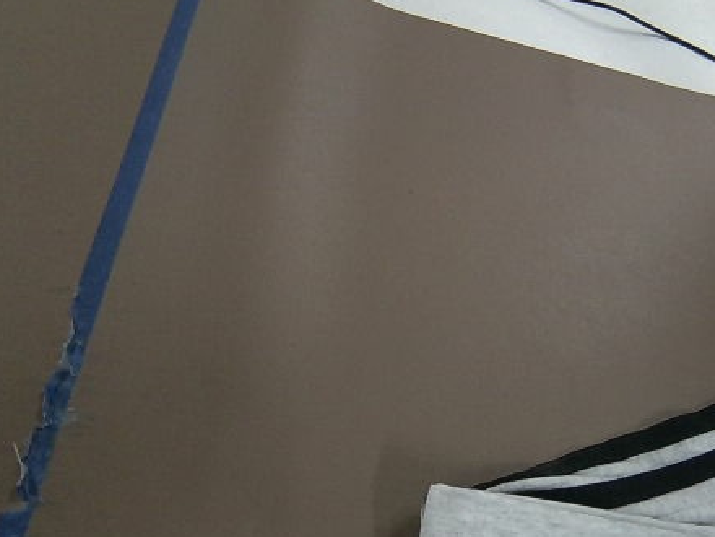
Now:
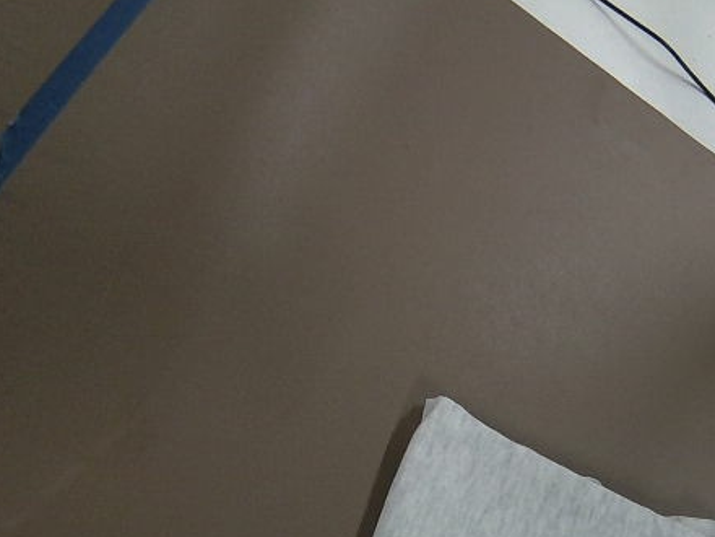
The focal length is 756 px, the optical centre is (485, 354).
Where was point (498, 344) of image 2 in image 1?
[554, 336]
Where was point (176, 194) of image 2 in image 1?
[230, 305]
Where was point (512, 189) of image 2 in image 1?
[518, 193]
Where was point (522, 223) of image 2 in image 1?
[538, 220]
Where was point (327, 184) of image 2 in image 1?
[354, 249]
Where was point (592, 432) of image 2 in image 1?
[669, 385]
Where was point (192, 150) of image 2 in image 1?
[230, 262]
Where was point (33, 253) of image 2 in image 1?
[130, 397]
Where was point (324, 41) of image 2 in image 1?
[307, 127]
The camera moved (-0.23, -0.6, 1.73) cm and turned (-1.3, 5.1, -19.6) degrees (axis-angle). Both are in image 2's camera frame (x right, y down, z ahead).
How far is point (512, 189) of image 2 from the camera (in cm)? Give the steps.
Match in image 1: (518, 193)
Lens distortion: small
Without the rotation = (518, 193) rotated by (1.3, -5.1, 19.6) degrees = (507, 185)
Shift in x = 507 - 512 = -5 px, too small to triangulate
Estimated depth ≈ 36.2 cm
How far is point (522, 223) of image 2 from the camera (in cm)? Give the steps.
Match in image 1: (538, 220)
Lens distortion: small
Without the rotation = (538, 220) rotated by (1.3, -5.1, 19.6) degrees = (517, 217)
Shift in y = 217 - 223 = -6 px, too small to triangulate
Estimated depth ≈ 36.0 cm
